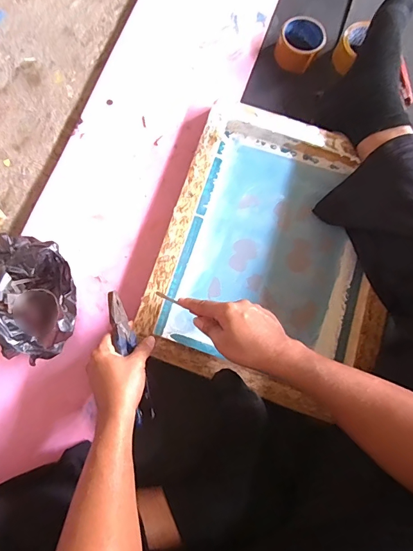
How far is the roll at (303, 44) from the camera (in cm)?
73.7
